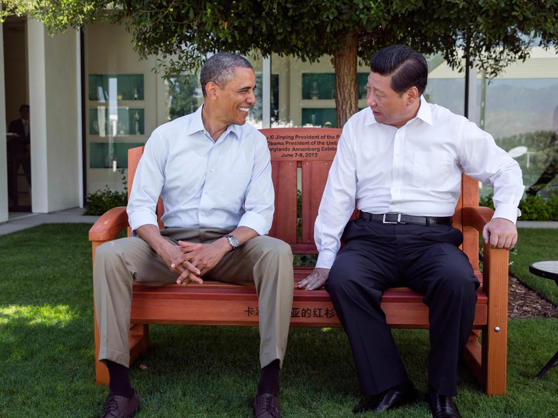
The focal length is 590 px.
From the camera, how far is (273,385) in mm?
2494

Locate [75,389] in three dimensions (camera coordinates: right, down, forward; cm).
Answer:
(-95, 84, 273)

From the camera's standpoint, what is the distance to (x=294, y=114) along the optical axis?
367 inches

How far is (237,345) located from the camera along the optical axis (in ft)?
11.2

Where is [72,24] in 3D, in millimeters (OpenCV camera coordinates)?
(-1737, -1548, 4927)

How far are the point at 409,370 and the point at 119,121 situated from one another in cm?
810

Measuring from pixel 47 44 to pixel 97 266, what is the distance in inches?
284

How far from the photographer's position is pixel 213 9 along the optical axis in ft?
12.3

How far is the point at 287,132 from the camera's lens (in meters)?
3.34

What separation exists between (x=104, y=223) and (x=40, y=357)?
96cm

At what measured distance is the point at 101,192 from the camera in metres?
9.35

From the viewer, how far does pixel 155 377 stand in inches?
114

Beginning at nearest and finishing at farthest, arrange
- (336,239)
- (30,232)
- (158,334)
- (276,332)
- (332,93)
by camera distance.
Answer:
1. (276,332)
2. (336,239)
3. (158,334)
4. (30,232)
5. (332,93)

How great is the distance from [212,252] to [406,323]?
91cm

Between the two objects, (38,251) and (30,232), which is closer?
(38,251)

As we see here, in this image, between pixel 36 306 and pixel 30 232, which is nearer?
pixel 36 306

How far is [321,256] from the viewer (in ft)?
9.31

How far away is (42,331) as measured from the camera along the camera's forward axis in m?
3.57

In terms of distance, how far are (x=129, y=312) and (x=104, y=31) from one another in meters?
8.39

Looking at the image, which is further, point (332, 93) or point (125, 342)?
point (332, 93)

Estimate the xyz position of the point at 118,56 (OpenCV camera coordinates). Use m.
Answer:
(-2.72, -2.58, 9.91)

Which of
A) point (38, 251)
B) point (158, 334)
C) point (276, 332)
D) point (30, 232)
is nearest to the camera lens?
point (276, 332)

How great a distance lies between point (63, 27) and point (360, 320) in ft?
13.1
